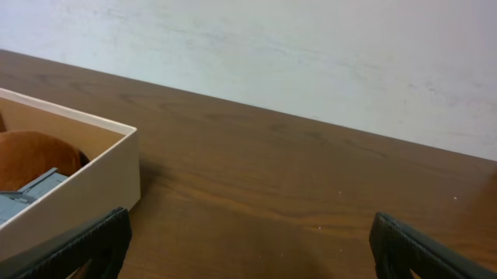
What's nearer the fingertips, the box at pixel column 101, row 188 or the plush toy?
Comparing distances from the fingertips to the box and to the plush toy, the shorter one belongs to the box.

